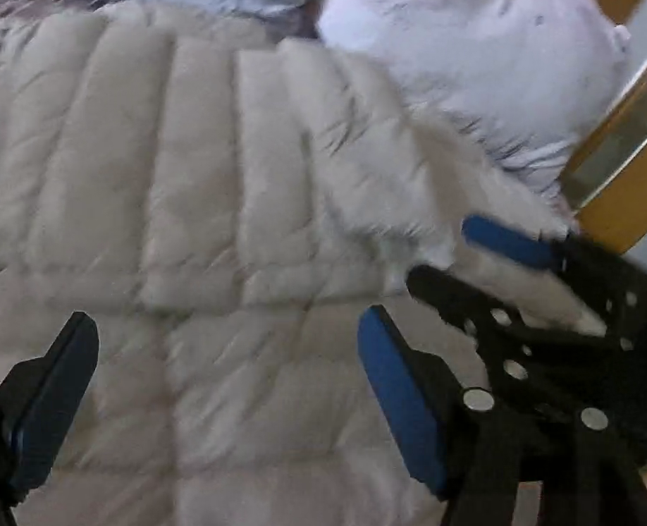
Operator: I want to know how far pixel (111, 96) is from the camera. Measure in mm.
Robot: Pixel (111, 96) sits about 181mm away.
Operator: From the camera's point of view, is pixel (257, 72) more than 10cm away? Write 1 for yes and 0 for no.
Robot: 1
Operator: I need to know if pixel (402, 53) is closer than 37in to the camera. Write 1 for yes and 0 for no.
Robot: 1
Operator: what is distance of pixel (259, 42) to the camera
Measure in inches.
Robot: That's 12in.
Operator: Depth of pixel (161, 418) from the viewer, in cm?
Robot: Close to 14cm.
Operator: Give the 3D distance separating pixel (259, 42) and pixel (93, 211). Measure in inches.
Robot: I'd say 9in.
